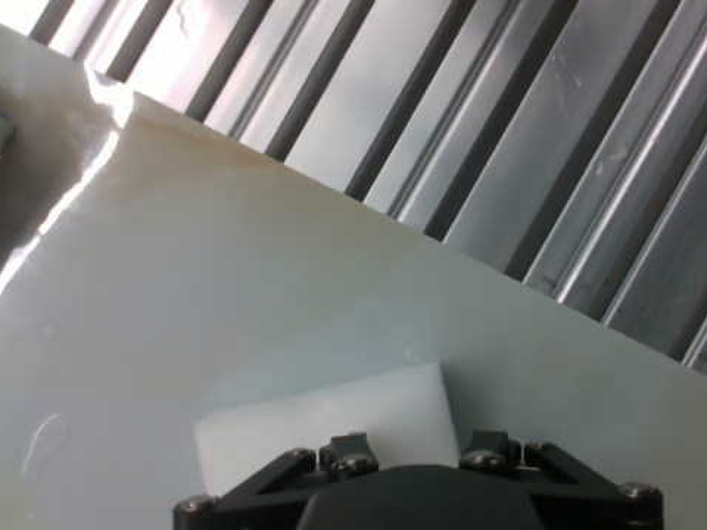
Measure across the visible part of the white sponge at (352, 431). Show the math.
Real size ≈ 9.9 cm
Edge pixels: (201, 462), (449, 412)
Size in the image = √((449 − 201)² + (462 − 412)²) = 253 px
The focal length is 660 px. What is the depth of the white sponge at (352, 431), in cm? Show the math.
Distance = focal length × real size ÷ size in the image = 660 × 9.9 ÷ 253 = 25.8 cm
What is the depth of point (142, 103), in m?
0.30
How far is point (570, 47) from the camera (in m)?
0.30
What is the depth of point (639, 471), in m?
0.29
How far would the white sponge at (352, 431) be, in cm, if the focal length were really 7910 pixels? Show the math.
Distance = focal length × real size ÷ size in the image = 7910 × 9.9 ÷ 253 = 309.5 cm
